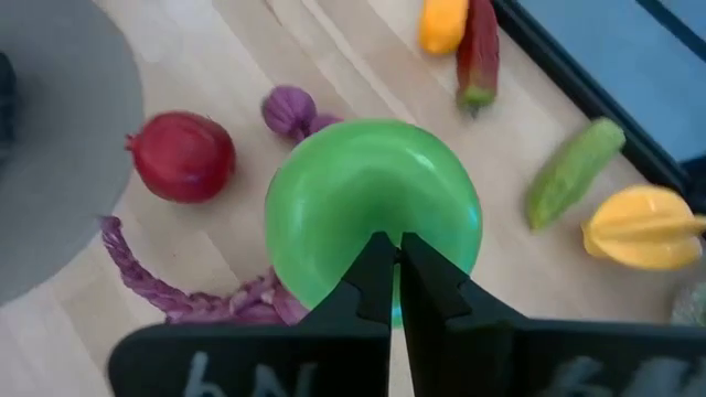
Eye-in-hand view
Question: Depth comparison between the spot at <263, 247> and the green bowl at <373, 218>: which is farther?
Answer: The spot at <263, 247>

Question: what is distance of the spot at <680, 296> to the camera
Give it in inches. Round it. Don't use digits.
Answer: Twelve inches

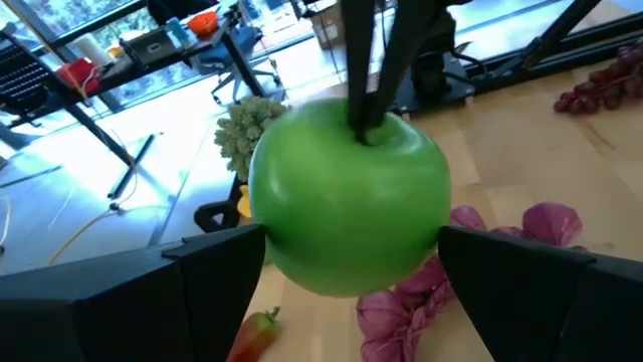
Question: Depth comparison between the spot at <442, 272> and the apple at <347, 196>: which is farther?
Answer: The spot at <442, 272>

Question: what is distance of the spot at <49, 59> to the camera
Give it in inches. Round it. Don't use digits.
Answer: Sixty-eight inches

